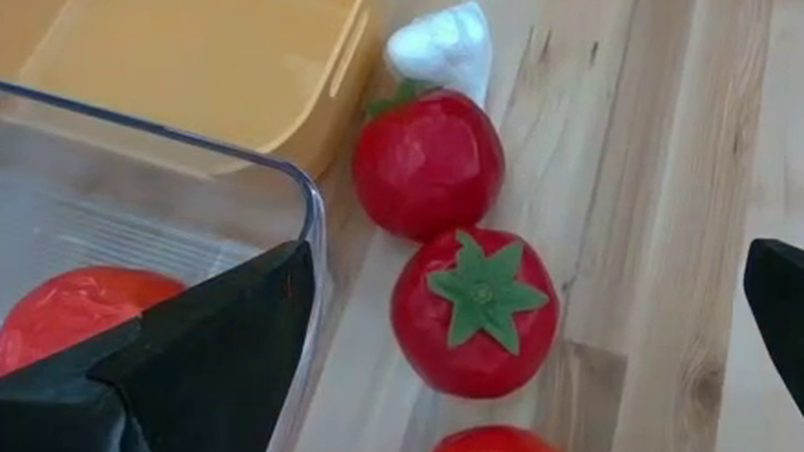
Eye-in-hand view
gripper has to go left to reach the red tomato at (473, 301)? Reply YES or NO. YES
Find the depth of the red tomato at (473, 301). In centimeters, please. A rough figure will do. About 22 cm
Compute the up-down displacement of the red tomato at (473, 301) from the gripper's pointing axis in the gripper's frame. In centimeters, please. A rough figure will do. Down by 6 cm
